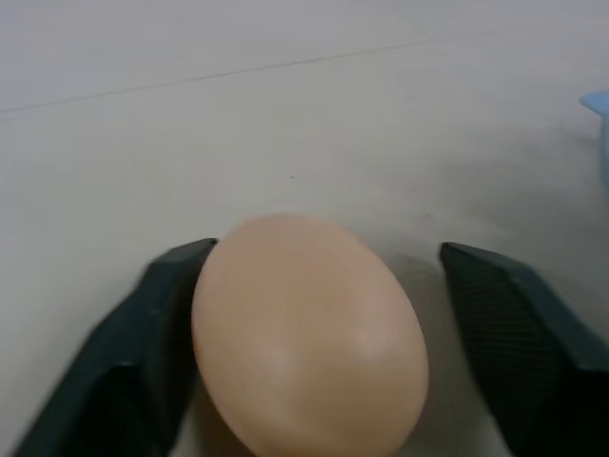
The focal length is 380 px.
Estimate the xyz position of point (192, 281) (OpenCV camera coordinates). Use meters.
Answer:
(-0.023, 0.011, 0.078)

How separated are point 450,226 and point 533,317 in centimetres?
5.8

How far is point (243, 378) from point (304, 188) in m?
0.077

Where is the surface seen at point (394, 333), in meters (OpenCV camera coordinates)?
(0.017, 0.019, 0.070)

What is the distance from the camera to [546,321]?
0.202 feet

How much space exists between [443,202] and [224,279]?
3.35 inches

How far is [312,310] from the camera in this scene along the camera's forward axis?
0.220 ft

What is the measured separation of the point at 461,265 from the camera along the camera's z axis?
0.292 feet

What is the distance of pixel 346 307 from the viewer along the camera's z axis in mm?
69

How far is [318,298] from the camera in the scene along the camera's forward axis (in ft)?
0.224

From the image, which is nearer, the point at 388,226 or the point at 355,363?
the point at 355,363

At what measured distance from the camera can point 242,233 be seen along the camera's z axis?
80 millimetres

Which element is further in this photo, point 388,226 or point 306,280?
point 388,226

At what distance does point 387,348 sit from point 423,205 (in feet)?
0.228

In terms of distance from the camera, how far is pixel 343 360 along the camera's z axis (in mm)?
64

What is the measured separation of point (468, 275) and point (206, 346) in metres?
0.059

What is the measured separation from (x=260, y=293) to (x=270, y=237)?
0.014 m

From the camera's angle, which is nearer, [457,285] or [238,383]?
[238,383]

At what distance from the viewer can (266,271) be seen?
70 millimetres

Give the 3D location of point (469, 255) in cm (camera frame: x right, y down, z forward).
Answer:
(3.8, 0.6, 8.6)

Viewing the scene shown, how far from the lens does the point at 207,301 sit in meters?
0.071
